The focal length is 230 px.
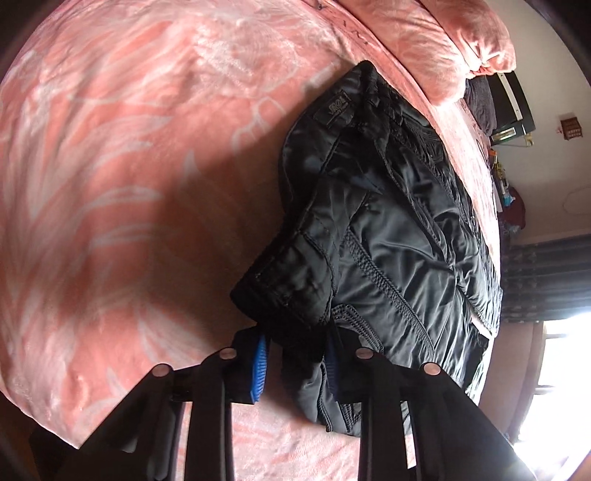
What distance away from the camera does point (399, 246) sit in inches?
6.58

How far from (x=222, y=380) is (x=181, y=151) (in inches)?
4.52

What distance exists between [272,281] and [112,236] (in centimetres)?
8.5

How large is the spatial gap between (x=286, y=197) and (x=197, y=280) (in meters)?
0.071

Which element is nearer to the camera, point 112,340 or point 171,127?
point 112,340

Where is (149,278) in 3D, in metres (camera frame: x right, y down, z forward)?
(-0.072, 0.014, 0.095)

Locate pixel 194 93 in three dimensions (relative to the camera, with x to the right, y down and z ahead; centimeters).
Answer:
(-6.5, -10.2, 11.0)

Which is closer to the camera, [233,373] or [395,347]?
[233,373]

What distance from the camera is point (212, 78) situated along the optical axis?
0.117m

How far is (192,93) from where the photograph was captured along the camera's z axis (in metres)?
0.109

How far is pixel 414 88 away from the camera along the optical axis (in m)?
0.335

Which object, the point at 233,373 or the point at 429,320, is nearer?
the point at 233,373

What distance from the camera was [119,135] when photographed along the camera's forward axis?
0.280 ft

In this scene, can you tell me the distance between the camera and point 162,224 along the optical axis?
100mm

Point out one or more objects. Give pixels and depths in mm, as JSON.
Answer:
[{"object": "pink patterned bedspread", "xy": [122, 155], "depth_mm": 87}]

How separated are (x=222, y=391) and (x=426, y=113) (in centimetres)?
50.8

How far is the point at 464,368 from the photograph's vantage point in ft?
1.011

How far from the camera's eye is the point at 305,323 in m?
0.105
